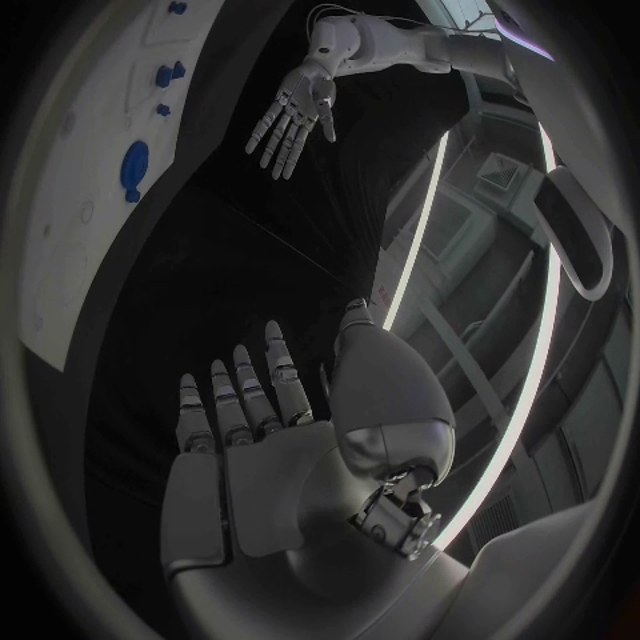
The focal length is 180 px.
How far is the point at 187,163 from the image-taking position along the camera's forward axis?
34.8 centimetres
